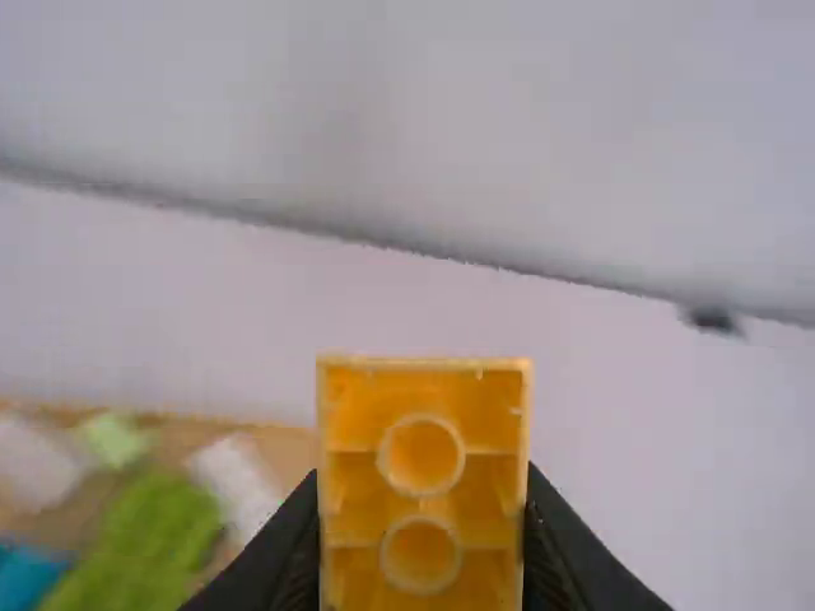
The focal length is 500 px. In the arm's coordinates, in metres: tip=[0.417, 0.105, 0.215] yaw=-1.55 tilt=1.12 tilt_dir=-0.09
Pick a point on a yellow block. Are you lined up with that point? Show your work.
Yellow block: at (420, 382)
Going straight down, the gripper lands at: (421, 490)
Error right in the image ≈ -0.007 m
Error up in the image ≈ 0.006 m
Image right, in the arm's axes = (cos(yaw), sin(yaw)) = (cos(-1.55), sin(-1.55)) = (0.021, -1.000)
Image up, in the arm's axes = (-sin(yaw), cos(yaw)) = (1.000, 0.021)
Move = error right * image right + error up * image up = -0.007 * (0.021, -1.000) + 0.006 * (1.000, 0.021) = (0.006, 0.007) m
Target = tip + move = (0.417, 0.105) + (0.006, 0.007) = (0.423, 0.112) m
Length of the move = sqrt(0.006^2 + 0.007^2) = 0.009 m
Lined up (within 0.02 m)? 0.009 < 0.02, so yes
